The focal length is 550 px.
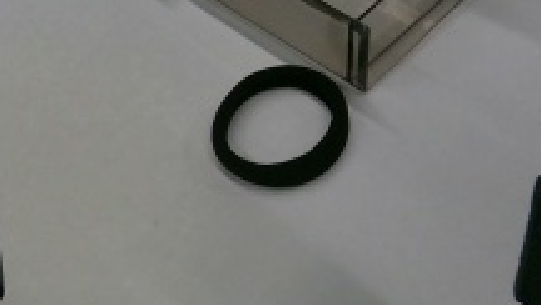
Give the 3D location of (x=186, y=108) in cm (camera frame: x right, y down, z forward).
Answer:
(-3.0, -1.6, 19.4)

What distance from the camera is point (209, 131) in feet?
0.61

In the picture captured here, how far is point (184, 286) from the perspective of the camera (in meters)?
0.16

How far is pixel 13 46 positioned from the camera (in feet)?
0.72

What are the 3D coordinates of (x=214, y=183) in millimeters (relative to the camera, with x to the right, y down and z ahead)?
(-19, 10, 175)

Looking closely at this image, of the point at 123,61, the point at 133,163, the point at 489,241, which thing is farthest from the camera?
the point at 123,61

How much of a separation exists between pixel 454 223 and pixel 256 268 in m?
0.06

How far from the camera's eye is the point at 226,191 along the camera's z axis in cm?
17.3

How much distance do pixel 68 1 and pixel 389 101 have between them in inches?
5.71

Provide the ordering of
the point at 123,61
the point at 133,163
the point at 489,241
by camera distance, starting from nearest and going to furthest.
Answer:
the point at 489,241 < the point at 133,163 < the point at 123,61

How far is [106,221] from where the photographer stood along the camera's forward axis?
170 mm

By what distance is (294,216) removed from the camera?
0.17 metres

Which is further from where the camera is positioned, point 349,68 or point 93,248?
point 349,68

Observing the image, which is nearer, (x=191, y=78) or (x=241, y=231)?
(x=241, y=231)

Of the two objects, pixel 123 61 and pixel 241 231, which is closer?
pixel 241 231

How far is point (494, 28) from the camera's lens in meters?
0.20

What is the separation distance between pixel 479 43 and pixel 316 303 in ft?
0.37

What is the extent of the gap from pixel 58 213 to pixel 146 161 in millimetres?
34

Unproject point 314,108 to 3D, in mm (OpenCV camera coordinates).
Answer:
(14, -15, 189)

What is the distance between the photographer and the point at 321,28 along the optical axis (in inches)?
7.12

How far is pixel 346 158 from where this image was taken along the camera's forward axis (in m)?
0.18

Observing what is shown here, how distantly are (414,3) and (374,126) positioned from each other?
0.143 ft
